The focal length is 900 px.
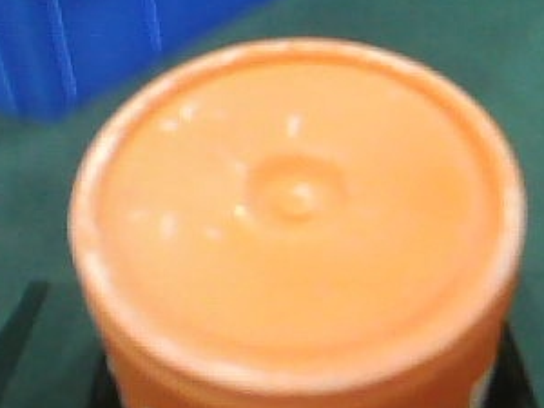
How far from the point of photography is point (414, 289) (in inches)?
3.15

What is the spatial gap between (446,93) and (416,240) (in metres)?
0.02

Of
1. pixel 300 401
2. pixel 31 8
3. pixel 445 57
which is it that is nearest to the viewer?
pixel 300 401

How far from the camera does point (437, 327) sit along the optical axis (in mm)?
77

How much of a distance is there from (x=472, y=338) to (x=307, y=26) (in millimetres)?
769

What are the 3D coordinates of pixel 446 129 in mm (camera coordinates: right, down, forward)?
(18, -8, 92)

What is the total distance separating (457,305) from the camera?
7.8 cm

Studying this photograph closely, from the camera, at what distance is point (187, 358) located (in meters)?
0.08

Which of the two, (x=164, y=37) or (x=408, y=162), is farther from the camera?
(x=164, y=37)

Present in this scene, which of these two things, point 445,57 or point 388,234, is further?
point 445,57

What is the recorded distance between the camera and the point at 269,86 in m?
0.10

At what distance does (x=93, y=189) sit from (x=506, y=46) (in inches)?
27.37

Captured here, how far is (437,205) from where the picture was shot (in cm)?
8.6

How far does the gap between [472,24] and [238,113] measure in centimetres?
72.9

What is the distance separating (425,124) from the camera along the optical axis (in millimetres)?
93

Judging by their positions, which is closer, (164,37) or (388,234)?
(388,234)

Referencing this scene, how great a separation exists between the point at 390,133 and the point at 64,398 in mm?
41

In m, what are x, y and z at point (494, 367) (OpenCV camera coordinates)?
(0.022, 0.016, 0.093)

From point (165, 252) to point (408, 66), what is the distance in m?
0.04

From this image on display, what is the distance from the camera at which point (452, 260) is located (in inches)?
3.20

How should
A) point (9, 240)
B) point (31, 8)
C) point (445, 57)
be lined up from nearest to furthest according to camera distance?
point (9, 240) < point (31, 8) < point (445, 57)

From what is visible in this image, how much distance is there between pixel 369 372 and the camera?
76 millimetres

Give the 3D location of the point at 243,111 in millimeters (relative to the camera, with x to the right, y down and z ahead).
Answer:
(-3, -10, 95)
